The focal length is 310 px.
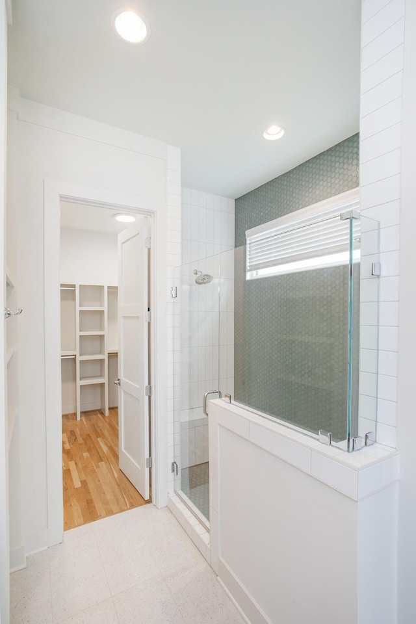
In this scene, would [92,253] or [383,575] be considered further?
[92,253]

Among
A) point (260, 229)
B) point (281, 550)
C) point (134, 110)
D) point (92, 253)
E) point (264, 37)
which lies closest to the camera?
point (281, 550)

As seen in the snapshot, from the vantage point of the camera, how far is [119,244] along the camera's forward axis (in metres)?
2.83

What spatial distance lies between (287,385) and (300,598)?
0.74 m

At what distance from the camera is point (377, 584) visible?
37.3 inches

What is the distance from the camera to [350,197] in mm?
2035

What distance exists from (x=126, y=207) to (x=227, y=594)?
230 centimetres

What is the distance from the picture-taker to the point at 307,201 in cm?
240

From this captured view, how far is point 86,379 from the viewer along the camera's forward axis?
14.8 feet

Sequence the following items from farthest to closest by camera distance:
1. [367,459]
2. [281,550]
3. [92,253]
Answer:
[92,253], [281,550], [367,459]

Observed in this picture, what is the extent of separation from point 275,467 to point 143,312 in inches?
57.7

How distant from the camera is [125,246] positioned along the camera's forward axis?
2707 millimetres

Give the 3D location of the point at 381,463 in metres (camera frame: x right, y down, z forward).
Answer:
(0.54, 0.47, 0.96)

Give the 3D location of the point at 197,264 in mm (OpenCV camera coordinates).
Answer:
(-72, -322, 2066)

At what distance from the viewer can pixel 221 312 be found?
1.75 meters

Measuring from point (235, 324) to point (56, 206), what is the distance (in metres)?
1.30

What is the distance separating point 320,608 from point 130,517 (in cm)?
148

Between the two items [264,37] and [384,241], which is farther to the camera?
[264,37]

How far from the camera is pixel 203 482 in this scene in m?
2.04

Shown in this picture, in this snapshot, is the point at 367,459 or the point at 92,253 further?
the point at 92,253

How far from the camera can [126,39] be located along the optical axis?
140 centimetres

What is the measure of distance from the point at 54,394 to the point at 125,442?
3.47ft

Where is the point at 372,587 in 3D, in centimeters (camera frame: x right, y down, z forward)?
(50, 84, 93)
